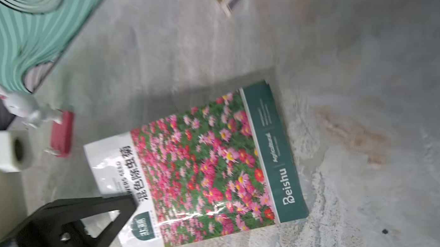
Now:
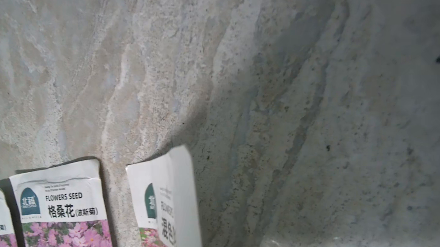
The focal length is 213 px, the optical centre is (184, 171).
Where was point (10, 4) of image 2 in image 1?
hidden
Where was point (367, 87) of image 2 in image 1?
[346, 242]
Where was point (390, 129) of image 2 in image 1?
out of view
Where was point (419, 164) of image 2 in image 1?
out of view
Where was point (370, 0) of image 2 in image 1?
[336, 194]
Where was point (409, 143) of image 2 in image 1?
out of view
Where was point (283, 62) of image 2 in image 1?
[291, 222]
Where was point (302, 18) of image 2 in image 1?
[299, 199]
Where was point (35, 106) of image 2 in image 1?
hidden
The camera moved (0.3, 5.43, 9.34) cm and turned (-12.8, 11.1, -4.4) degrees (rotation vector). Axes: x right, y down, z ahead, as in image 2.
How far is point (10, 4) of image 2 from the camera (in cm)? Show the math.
In image 1: hidden, so can't triangulate
Depth by eye ≈ 17.4 cm
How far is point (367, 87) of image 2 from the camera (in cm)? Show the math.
In image 1: (346, 242)
Lens distortion: small, but non-square pixels can throw off triangulation
Depth by eye ≈ 9.6 cm
